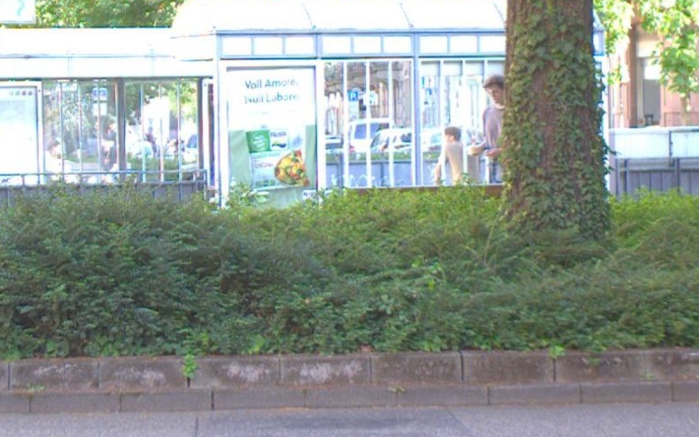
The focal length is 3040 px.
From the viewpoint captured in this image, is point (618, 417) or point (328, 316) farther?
point (328, 316)

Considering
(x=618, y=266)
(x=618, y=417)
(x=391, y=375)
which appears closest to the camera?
(x=618, y=417)

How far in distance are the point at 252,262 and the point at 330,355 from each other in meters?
0.77

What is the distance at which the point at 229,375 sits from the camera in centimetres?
1703

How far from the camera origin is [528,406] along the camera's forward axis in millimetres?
16845

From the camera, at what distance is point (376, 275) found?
60.5 feet

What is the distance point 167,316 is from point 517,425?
2789 millimetres

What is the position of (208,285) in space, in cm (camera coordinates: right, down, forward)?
(-81, 38, 1746)

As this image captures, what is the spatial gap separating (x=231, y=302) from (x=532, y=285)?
1.74 meters

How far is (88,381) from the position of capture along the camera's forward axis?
17081 millimetres

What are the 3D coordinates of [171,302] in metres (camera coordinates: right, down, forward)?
(-1.02, 0.48, 17.39)

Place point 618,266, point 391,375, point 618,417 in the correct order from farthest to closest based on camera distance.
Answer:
1. point 618,266
2. point 391,375
3. point 618,417

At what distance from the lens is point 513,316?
17.4 m

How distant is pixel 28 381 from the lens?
672 inches

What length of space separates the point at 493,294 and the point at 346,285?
3.01ft

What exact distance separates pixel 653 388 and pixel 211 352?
2.49m

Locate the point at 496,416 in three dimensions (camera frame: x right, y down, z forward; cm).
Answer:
(77, 103, 1602)

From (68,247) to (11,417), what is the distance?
1.37m

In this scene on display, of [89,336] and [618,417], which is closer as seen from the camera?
[618,417]

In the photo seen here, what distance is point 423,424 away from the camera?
15635 mm

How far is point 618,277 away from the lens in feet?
59.4

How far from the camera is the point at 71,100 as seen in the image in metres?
44.8

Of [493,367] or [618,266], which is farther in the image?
[618,266]
